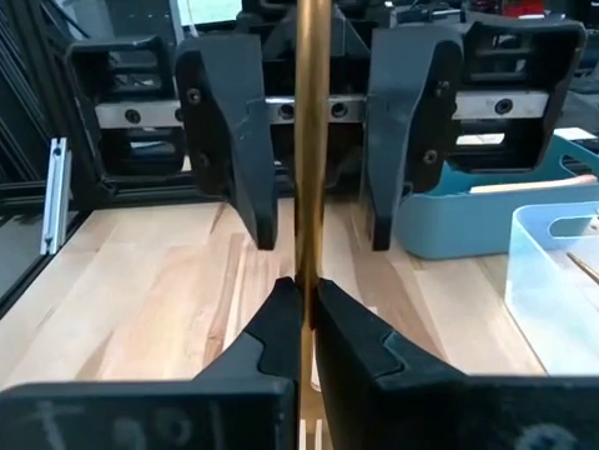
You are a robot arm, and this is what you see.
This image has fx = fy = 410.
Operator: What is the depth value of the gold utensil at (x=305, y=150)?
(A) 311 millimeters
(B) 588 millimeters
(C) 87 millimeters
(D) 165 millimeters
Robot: (C) 87 millimeters
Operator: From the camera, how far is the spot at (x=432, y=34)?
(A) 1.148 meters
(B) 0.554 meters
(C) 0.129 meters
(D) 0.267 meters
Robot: (C) 0.129 meters
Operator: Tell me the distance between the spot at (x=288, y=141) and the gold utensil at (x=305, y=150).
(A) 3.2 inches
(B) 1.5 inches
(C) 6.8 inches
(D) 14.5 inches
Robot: (A) 3.2 inches
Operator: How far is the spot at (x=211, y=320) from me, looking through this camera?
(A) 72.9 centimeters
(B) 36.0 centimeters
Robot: (B) 36.0 centimeters
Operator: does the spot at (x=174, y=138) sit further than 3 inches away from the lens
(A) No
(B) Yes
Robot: (B) Yes
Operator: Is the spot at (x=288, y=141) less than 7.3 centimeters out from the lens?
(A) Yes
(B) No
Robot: (B) No
